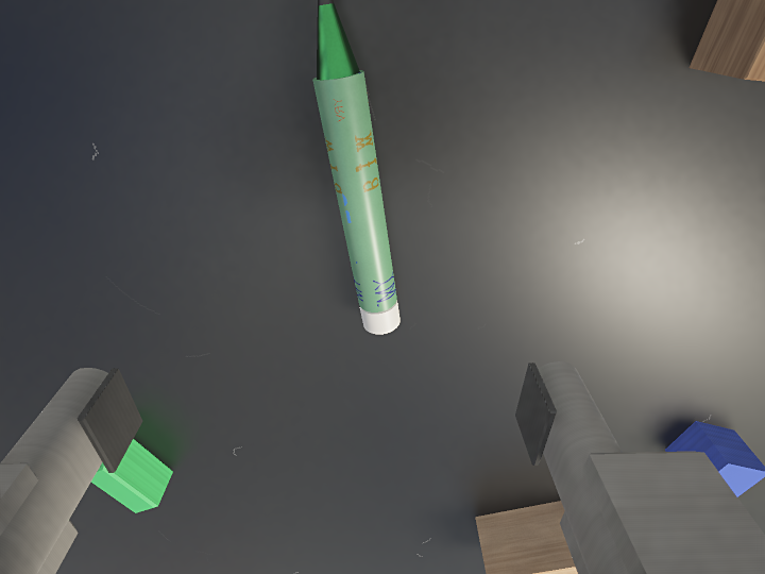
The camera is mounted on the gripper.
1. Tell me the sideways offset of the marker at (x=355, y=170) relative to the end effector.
Should be 0.5 cm right.
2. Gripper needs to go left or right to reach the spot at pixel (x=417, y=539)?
Easy: right.
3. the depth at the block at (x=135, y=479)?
The camera is 25.2 cm from the block at (x=135, y=479).
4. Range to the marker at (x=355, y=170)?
About 15.6 cm from the camera.
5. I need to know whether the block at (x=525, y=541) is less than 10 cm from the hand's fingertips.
No.
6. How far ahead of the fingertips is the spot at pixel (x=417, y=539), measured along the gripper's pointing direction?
Approx. 9.3 cm.
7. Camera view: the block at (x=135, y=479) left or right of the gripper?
Confirmed: left.
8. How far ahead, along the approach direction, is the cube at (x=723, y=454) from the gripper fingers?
6.9 cm.
